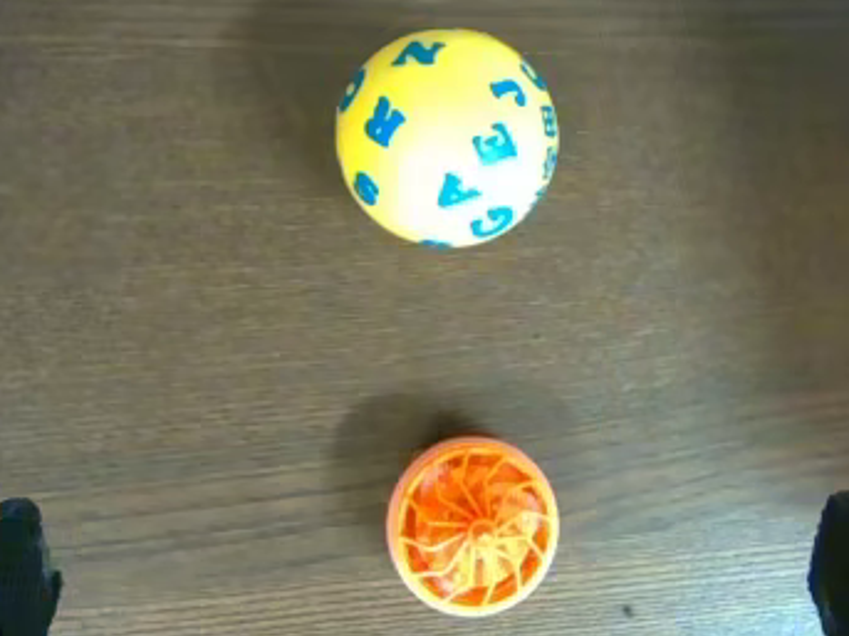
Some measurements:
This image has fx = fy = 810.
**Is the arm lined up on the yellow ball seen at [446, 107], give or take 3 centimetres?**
Yes

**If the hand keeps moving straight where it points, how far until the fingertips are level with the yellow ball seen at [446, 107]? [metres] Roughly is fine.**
Approximately 0.14 metres

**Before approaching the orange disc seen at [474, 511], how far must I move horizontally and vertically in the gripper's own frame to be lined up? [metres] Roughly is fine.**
0.01 metres right / 0.10 metres down

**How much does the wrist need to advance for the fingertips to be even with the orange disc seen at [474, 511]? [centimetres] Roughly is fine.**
Approximately 11 centimetres

